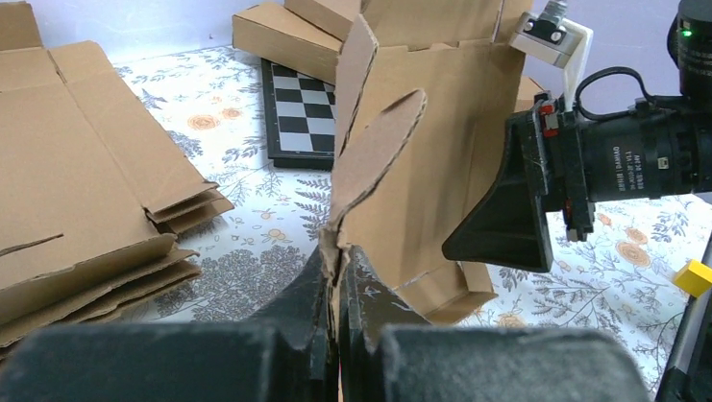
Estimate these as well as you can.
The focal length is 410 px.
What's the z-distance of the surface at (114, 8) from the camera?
54.3cm
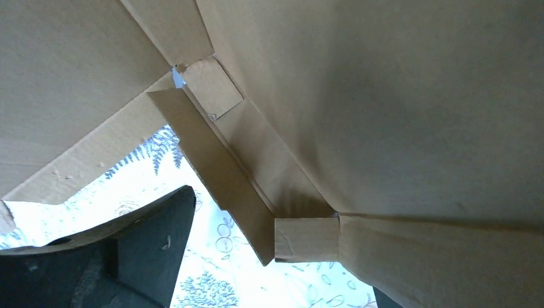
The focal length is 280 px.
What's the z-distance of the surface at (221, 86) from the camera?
17.4cm
